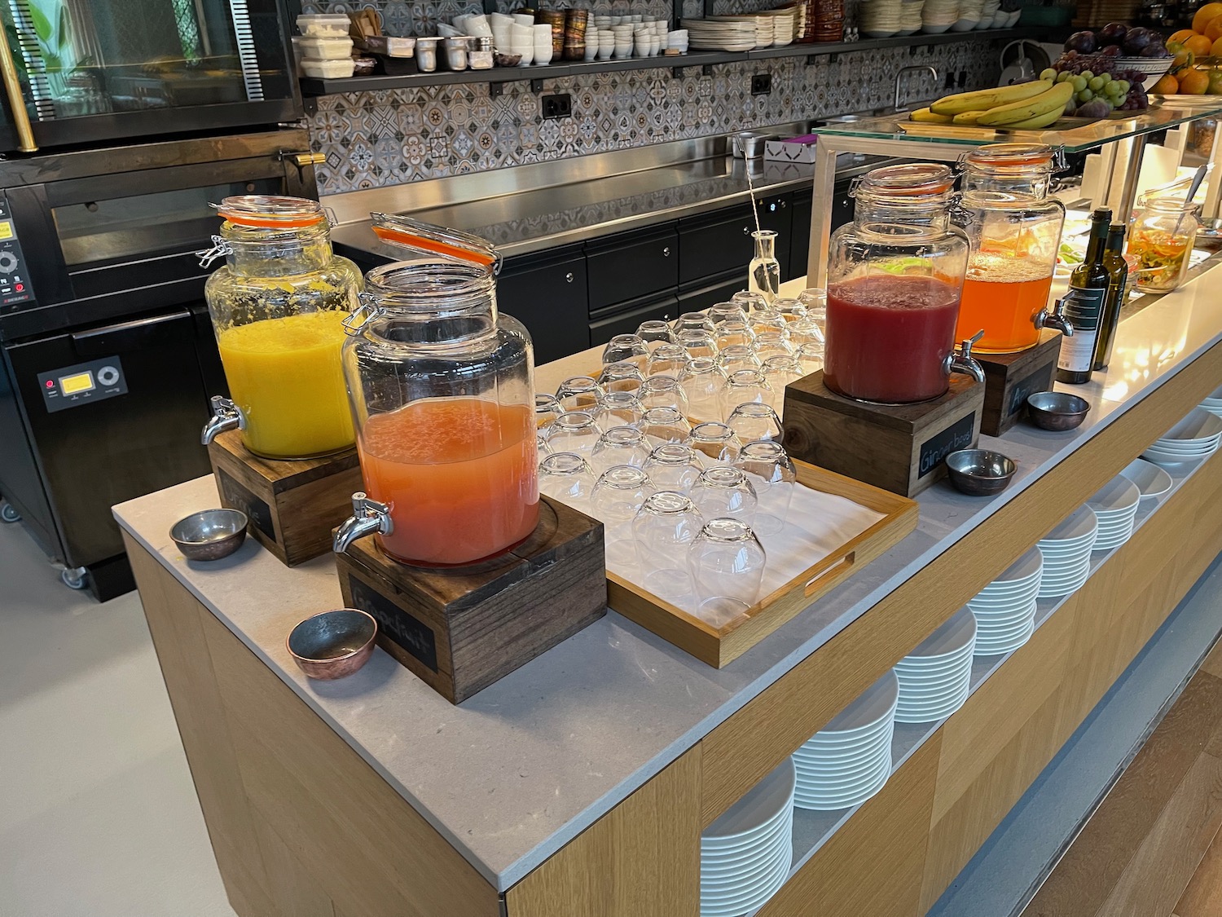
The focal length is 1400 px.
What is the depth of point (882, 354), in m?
1.65
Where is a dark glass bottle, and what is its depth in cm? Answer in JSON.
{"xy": [1085, 305], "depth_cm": 194.8}
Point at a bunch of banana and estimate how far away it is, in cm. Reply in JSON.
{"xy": [1001, 107], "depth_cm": 224.1}
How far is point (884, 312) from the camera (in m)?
1.62
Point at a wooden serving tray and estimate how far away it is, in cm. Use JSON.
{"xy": [781, 597], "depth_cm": 146.1}
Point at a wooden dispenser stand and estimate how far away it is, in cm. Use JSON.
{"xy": [481, 601], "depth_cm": 134.0}
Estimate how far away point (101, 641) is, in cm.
295.2
